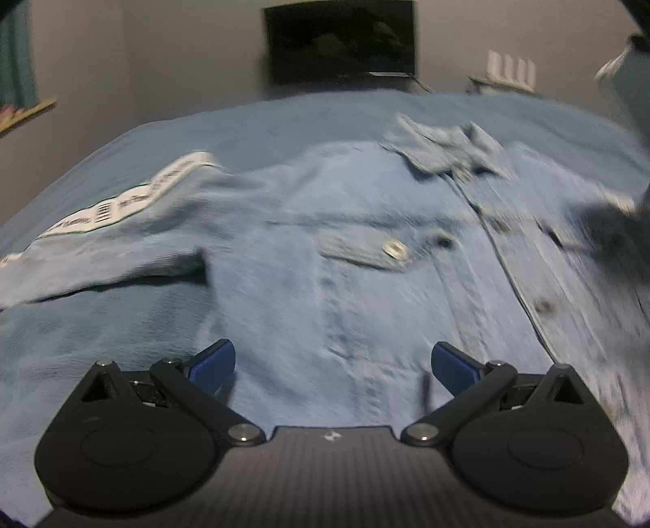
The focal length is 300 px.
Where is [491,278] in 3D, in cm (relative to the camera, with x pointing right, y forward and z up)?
(13.2, 23.1, -0.2)

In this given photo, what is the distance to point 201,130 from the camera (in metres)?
0.60

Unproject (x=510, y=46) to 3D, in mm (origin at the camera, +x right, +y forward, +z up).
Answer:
(1032, 1170, 1336)

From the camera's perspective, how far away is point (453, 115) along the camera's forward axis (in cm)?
56.7

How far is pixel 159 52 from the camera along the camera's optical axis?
4.436 ft

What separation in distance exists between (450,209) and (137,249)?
327 mm

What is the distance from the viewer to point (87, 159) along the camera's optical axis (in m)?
0.63

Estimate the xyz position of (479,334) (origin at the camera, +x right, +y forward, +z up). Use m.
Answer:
(0.102, 0.193, -0.040)

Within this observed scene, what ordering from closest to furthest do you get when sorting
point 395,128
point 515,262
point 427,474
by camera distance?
point 427,474 < point 515,262 < point 395,128

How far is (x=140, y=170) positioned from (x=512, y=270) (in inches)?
23.39

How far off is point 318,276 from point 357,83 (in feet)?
5.13

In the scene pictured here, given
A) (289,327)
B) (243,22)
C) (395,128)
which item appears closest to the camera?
(289,327)

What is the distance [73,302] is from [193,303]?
0.15 metres

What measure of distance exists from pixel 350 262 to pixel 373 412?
12.8 centimetres

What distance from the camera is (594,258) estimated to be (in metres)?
0.24

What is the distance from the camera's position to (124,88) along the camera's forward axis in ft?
4.73

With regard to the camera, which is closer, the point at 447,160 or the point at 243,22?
the point at 447,160

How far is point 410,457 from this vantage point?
0.05 m

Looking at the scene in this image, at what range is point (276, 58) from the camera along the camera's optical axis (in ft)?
4.33

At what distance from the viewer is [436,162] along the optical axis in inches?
14.29

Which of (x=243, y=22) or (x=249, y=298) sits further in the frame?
(x=243, y=22)

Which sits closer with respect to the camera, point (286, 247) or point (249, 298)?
point (249, 298)

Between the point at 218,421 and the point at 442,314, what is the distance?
18.0 centimetres
